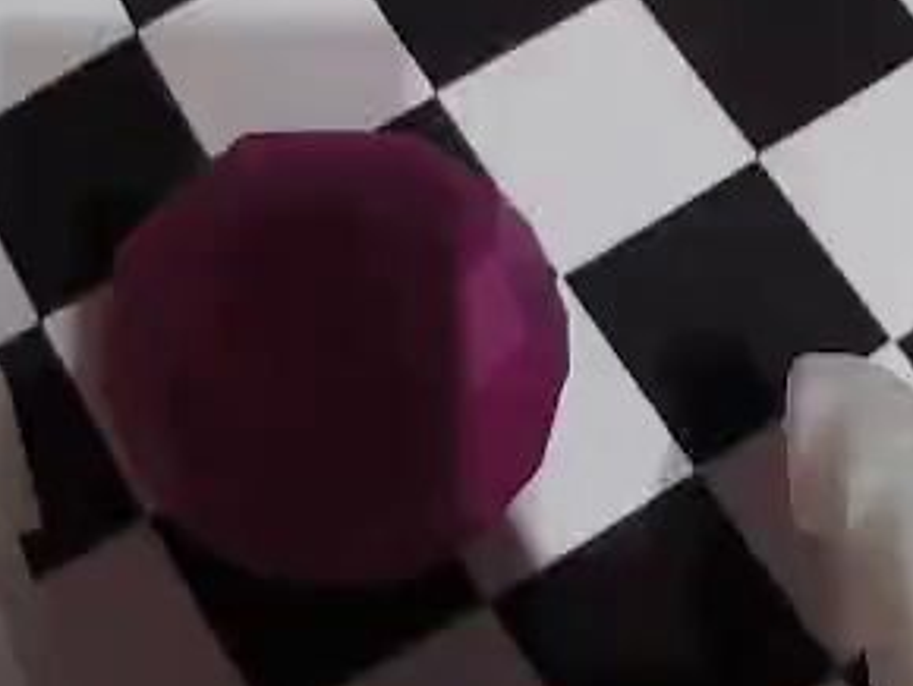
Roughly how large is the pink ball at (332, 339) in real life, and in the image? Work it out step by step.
Real size: about 3.2 cm
Endpoints: (332, 133), (332, 580)
Size in pixels = 580 - 133 = 447 px
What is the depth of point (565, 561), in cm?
13.5
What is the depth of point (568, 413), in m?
0.140
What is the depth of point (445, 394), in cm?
11.4
